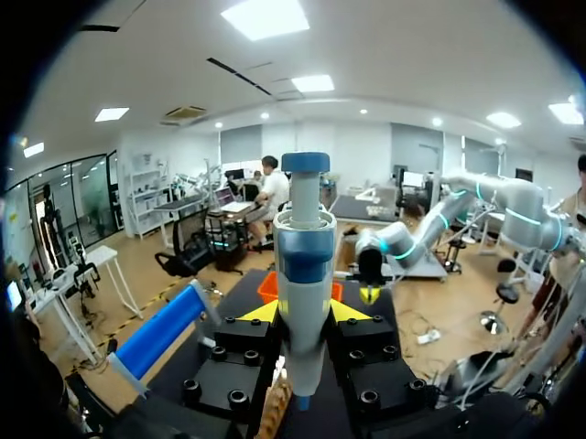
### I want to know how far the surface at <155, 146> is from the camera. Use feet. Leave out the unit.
11.0

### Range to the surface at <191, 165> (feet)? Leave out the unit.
15.3

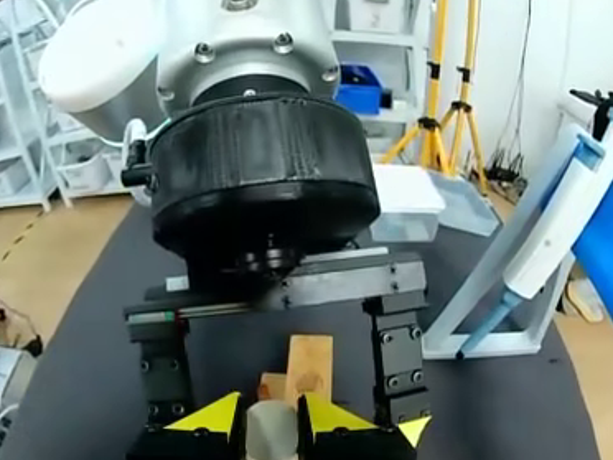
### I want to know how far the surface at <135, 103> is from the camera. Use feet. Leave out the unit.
0.7

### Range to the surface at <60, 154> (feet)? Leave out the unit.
6.6

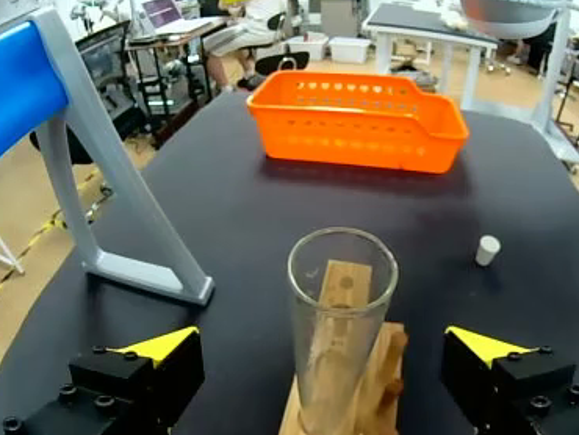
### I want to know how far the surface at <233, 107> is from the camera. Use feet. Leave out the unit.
2.1

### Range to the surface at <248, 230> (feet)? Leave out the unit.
1.2

